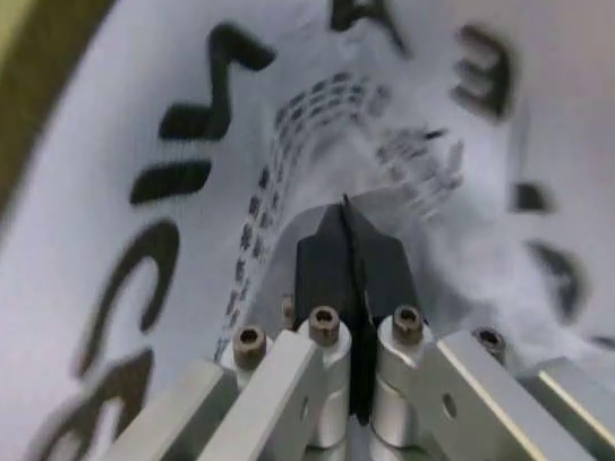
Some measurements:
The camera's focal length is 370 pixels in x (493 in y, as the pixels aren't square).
The spot at pixel x=446, y=397 to the spot at pixel x=276, y=377, how far in cm? A rough figure will do. Write numbers in words.
Answer:
three centimetres
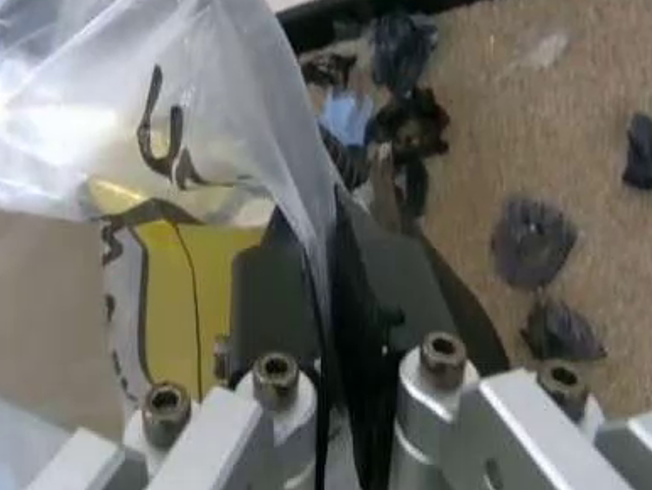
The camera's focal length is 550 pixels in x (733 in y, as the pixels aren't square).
The spot at pixel x=608, y=61 to the spot at pixel x=451, y=402, how far in cm? A rough figure will do. Write numbers in words.
Answer:
fifty centimetres
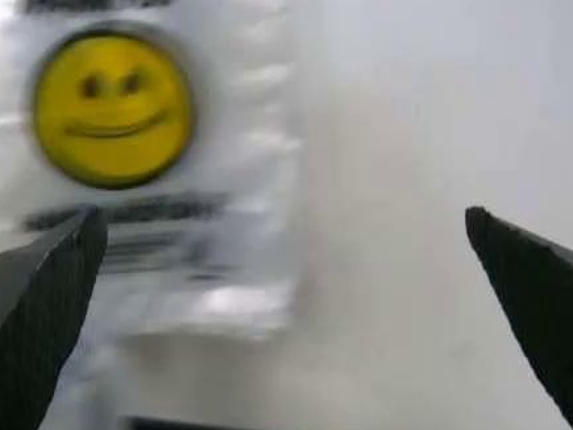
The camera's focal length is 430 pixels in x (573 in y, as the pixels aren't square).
The spot at pixel x=468, y=389 to the spot at pixel x=277, y=245, how far in cm? A rough figure will do. Write numbers in words.
Answer:
twenty-five centimetres
